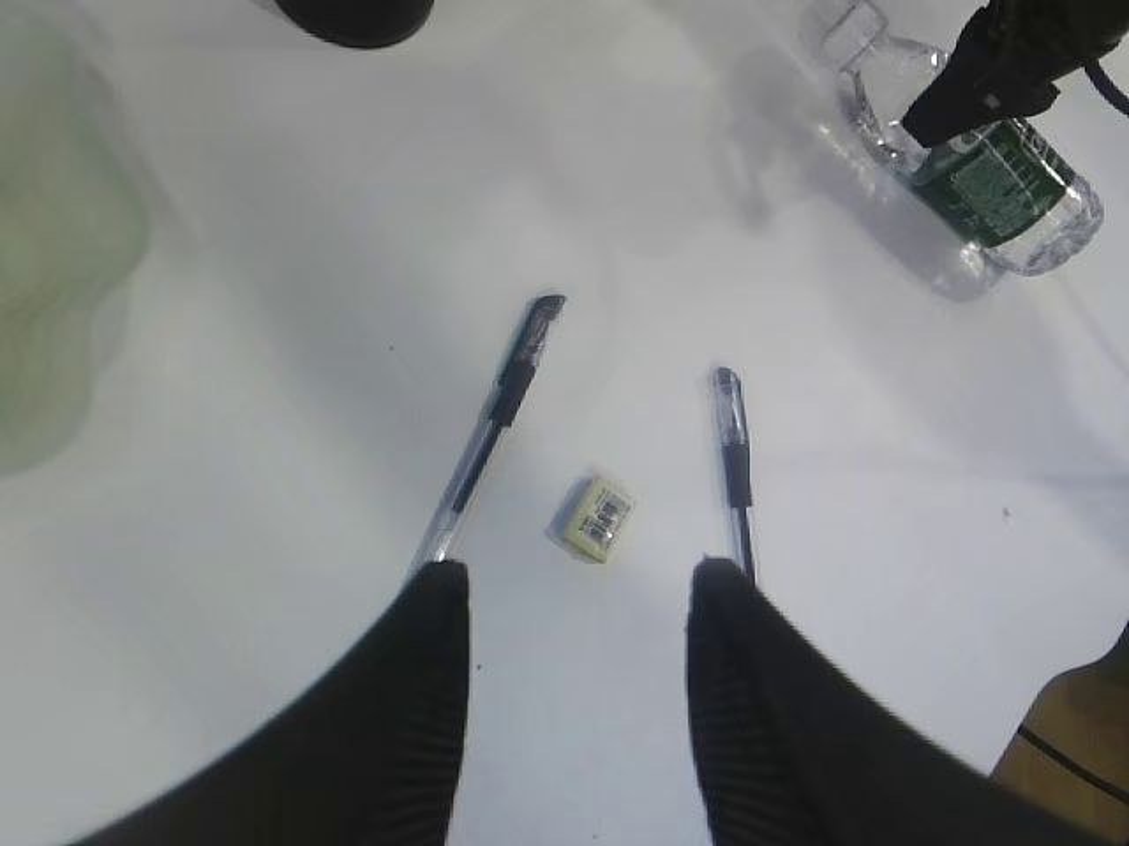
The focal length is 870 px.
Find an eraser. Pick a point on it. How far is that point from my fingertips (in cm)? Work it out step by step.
Where the fingertips would meet: at (581, 622), depth ≈ 12.0 cm
Eraser: at (600, 519), depth ≈ 37.1 cm
Ahead = object depth - fingertip depth = 37.1 - 12.0 = 25.1 cm
Right of the fingertips ≈ 1.3 cm
Down from the fingertips ≈ 2.2 cm
Total distance = sqrt(ahead^2 + right^2 + down^2) = sqrt(25.1^2 + 1.3^2 + 2.2^2) = 25.2 cm
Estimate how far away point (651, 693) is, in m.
0.373
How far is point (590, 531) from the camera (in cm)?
36.8
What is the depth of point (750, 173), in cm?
46.0
